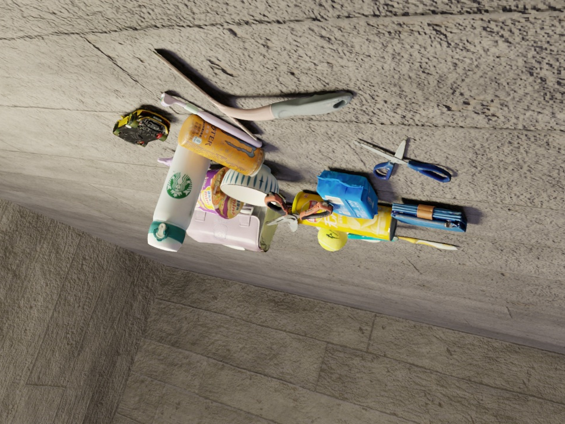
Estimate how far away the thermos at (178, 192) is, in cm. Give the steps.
Edge pixels: (194, 152), (160, 249)
Actual size across the view ≈ 18.2 cm
Size in the image = sqrt((194 - 160)^2 + (249 - 152)^2) = 103 px
Focal length ≈ 540 px
Distance from the camera = focal length * actual size / size in the image = 540 * 18.2 / 103 = 95.4 cm
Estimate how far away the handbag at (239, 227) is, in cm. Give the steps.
Edge pixels: (191, 218), (275, 231)
Actual size across the view ≈ 19.6 cm
Size in the image = sqrt((275 - 191)^2 + (231 - 218)^2) = 85 px
Distance from the camera = focal length * actual size / size in the image = 540 * 19.6 / 85 = 124.5 cm
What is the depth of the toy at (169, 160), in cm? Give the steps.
Edge pixels: (157, 161), (209, 164)
Actual size across the view ≈ 10.8 cm
Size in the image = sqrt((209 - 157)^2 + (164 - 161)^2) = 52 px
Distance from the camera = focal length * actual size / size in the image = 540 * 10.8 / 52 = 112.2 cm
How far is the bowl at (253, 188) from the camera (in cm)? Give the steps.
Edge pixels: (220, 185), (278, 185)
Actual size across the view ≈ 11.6 cm
Size in the image = 278 - 220 = 58 px
Distance from the camera = focal length * actual size / size in the image = 540 * 11.6 / 58 = 108.0 cm
